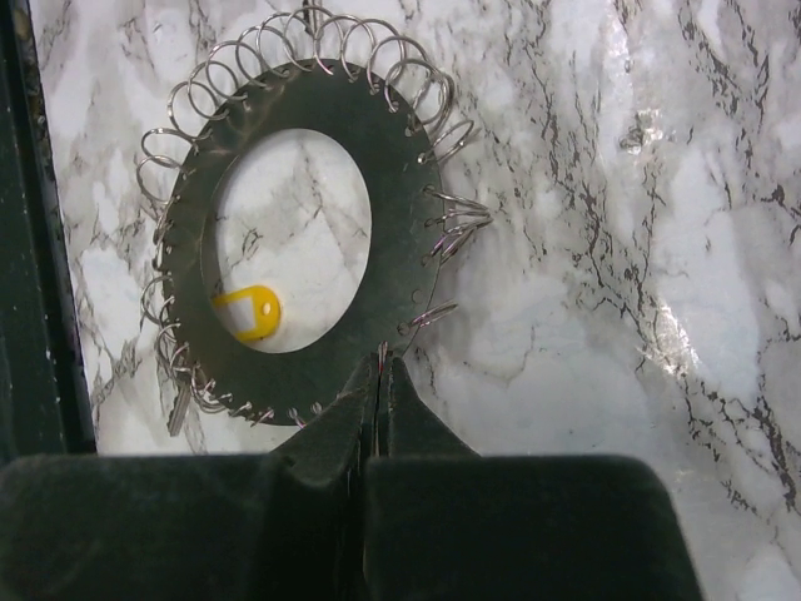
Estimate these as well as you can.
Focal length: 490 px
In a right-to-left scan of the image, is the yellow tag at (x=265, y=303) met before or after the midpoint?
A: after B: before
A: after
If the photo were a map with north at the top, would the yellow tag at (x=265, y=303) be south of the small key at (x=184, y=395)?
A: yes B: no
B: no
Which side of the yellow tag at (x=265, y=303) would you tap to send it toward the middle of the picture, right or left?
A: right B: left
B: left
Could the gripper sweep through the whole right half of the photo and hit the small key at (x=184, y=395)?
A: yes B: no
B: no
